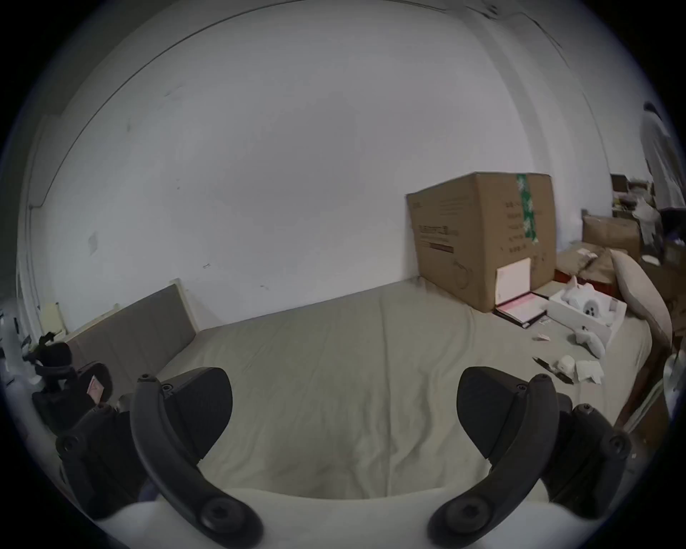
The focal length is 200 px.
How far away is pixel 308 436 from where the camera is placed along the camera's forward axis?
33.9 cm

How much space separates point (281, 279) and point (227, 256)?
363 mm

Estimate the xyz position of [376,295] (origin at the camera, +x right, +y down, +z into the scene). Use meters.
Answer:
(0.177, 0.109, 1.069)

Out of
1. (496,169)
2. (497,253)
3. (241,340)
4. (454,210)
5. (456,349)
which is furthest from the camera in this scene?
(496,169)

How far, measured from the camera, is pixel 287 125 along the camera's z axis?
935mm

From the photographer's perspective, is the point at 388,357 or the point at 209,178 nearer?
the point at 388,357

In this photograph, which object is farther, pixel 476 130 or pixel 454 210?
pixel 476 130

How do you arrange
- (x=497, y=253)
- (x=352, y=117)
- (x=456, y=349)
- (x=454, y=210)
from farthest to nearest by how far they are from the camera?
(x=352, y=117) → (x=454, y=210) → (x=497, y=253) → (x=456, y=349)

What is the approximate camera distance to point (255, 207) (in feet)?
3.390

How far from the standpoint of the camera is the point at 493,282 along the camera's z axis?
59.2cm

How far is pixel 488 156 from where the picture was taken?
1.053m

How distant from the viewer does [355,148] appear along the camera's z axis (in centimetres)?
100.9

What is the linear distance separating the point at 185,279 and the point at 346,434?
4.272 feet

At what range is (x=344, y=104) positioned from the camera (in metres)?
0.926

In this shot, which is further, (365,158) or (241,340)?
(365,158)

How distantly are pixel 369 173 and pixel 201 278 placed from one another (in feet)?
3.932

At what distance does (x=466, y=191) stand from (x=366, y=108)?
846mm

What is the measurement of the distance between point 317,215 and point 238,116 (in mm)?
837

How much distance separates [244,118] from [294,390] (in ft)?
4.594

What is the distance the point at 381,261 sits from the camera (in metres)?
1.170

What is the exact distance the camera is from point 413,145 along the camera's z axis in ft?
3.353

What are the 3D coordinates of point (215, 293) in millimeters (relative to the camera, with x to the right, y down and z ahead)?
(-798, 119, 1108)

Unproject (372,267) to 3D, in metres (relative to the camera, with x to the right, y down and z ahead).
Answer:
(0.169, -0.045, 1.171)
